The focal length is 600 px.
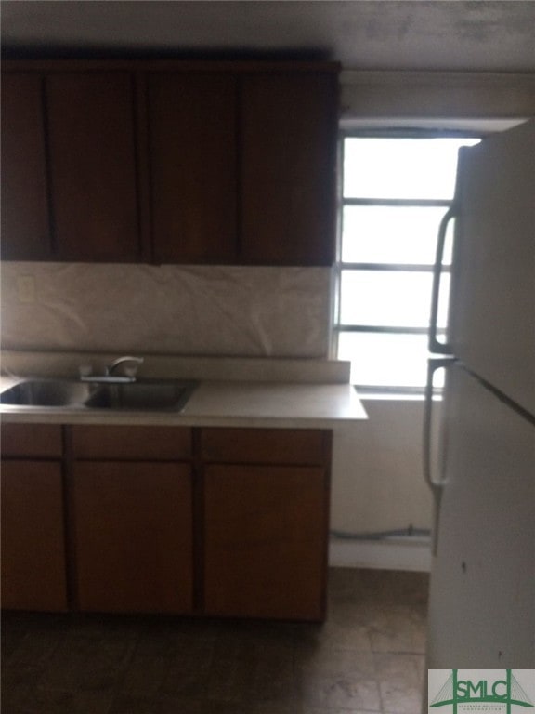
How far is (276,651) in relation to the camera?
2.31m

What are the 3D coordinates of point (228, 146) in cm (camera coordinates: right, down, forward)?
(-15, -83, 237)

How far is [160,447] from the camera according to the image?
2.27 meters

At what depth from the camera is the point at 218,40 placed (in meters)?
2.19

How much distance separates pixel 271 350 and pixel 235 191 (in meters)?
0.75

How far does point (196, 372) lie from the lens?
275cm

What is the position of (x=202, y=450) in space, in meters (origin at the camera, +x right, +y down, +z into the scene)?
(-0.25, 0.35, 2.27)

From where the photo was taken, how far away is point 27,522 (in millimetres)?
2332

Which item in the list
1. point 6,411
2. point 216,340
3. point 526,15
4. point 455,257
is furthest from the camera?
point 216,340

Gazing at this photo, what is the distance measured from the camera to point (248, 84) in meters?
2.31

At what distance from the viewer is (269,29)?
2.06 m

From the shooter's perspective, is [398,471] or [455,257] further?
[398,471]

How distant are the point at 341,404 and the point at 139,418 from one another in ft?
2.54

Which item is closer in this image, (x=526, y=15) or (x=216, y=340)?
(x=526, y=15)

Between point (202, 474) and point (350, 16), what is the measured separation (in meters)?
1.65

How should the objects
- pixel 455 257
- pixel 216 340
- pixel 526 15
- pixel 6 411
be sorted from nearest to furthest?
pixel 455 257 → pixel 526 15 → pixel 6 411 → pixel 216 340

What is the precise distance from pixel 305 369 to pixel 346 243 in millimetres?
634

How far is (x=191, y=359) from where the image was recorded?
2742mm

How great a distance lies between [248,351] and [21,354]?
104cm

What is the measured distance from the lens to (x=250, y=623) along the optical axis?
245cm

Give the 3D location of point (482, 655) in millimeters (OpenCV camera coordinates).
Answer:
(452, 628, 1271)

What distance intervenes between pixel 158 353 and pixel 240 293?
47 cm

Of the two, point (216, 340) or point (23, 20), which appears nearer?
point (23, 20)
